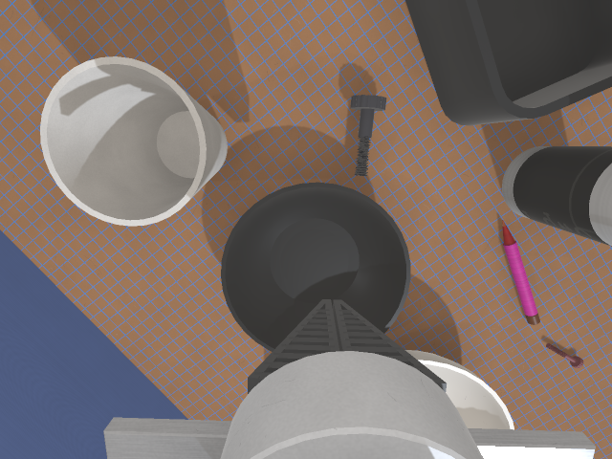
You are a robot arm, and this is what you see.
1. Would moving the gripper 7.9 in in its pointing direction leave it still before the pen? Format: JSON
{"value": false}
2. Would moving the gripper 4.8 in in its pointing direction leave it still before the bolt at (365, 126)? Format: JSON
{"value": false}
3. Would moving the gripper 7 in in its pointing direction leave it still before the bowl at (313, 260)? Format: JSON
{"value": false}
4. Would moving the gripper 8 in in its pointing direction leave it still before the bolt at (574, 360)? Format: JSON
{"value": false}
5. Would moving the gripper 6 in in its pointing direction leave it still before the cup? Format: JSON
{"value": false}
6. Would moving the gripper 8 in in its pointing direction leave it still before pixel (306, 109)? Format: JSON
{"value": false}
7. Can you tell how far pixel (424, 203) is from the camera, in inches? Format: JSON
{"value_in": 10.7}
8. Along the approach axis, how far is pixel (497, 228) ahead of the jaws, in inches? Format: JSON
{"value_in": 4.3}
